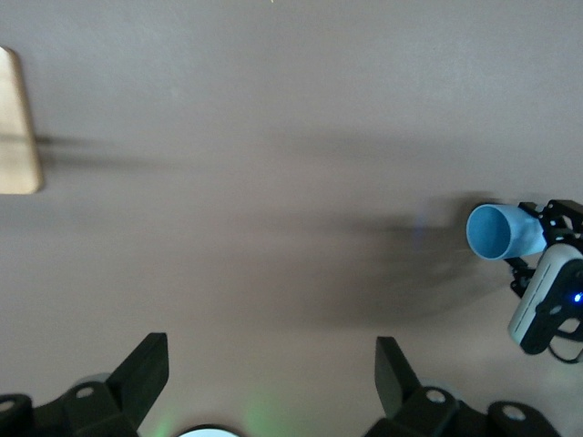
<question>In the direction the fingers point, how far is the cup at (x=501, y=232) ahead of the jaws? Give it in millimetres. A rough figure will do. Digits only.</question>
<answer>322</answer>
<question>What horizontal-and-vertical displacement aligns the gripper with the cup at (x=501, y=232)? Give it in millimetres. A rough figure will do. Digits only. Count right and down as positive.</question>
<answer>[+295, -20]</answer>
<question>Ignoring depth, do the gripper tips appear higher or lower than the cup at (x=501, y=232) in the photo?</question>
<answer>lower</answer>
